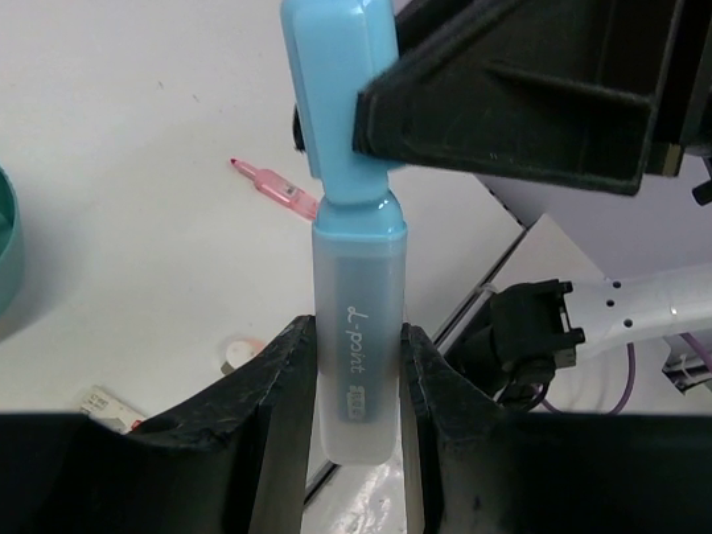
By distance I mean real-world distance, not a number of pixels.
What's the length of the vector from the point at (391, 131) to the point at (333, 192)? around 20mm
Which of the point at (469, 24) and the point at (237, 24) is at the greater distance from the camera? the point at (237, 24)
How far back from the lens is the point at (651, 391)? around 679mm
